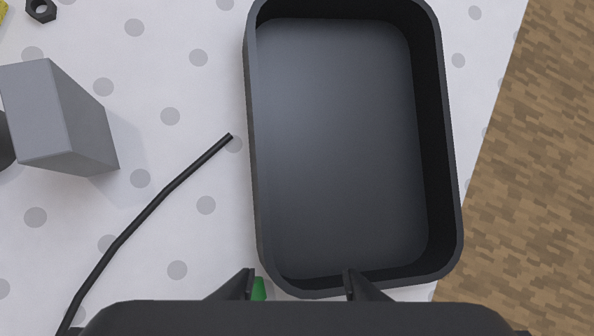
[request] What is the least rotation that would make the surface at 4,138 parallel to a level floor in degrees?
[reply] Approx. 90 deg
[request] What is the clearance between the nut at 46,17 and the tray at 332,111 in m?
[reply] Approx. 0.131m
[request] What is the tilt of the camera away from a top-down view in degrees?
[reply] Approx. 13 deg
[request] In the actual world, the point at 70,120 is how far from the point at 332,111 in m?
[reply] Approx. 0.184m
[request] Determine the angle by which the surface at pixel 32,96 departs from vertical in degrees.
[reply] Approx. 90 deg
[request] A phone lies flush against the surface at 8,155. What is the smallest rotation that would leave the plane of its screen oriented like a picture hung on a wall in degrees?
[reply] Approx. 0 deg
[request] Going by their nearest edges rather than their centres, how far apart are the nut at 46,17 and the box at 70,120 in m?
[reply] Approx. 0.066m
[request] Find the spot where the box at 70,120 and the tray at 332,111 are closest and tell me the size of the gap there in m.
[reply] Approx. 0.092m
